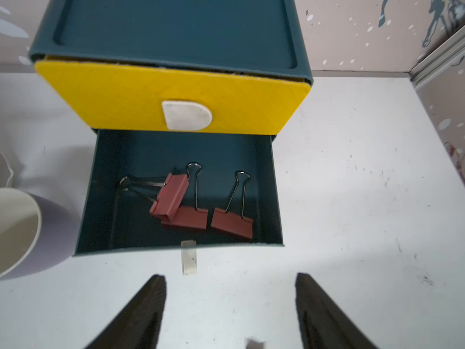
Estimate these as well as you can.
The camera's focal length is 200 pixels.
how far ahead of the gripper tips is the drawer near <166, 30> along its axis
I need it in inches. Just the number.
4.1
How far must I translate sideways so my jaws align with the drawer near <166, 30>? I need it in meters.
left by 0.046
